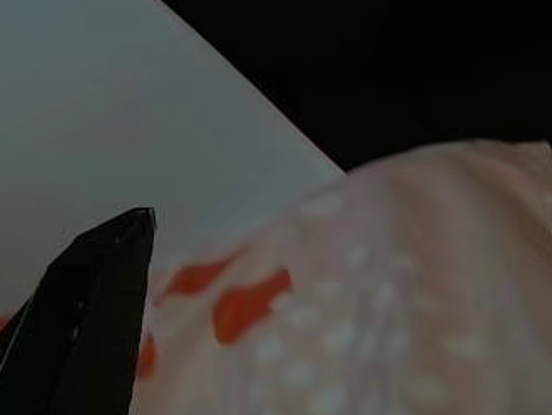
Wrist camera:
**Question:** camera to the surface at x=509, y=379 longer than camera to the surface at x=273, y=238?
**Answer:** No.

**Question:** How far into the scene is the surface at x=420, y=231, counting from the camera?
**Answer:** The distance between the lens and the surface at x=420, y=231 is 31.9 cm.

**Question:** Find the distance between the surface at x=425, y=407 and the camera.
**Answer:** In this image, the depth of the surface at x=425, y=407 is roughly 23.7 cm.

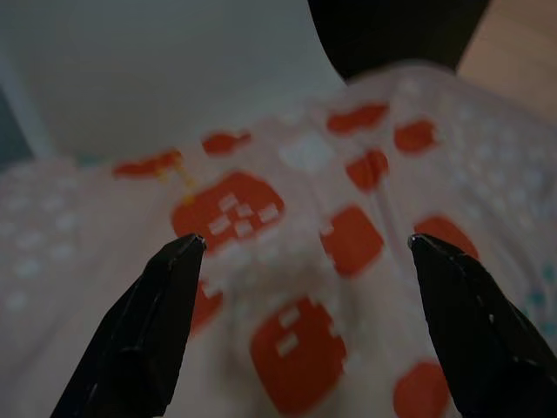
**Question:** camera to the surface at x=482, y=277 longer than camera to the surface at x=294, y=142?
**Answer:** No.

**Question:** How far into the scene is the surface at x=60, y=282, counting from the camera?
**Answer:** The distance between the lens and the surface at x=60, y=282 is 25.4 cm.

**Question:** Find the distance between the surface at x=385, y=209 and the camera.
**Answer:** In this image, the depth of the surface at x=385, y=209 is roughly 33.3 cm.

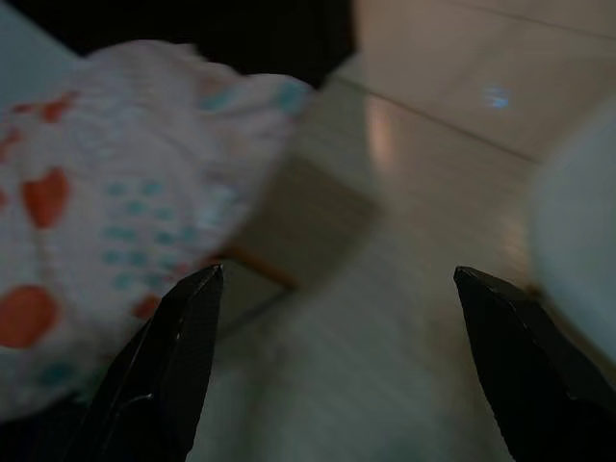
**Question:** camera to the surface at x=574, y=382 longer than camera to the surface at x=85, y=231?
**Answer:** No.

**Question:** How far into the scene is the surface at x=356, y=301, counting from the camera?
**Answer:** The distance between the lens and the surface at x=356, y=301 is 82.3 cm.

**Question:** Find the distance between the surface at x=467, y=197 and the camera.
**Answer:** In this image, the depth of the surface at x=467, y=197 is roughly 90.6 cm.

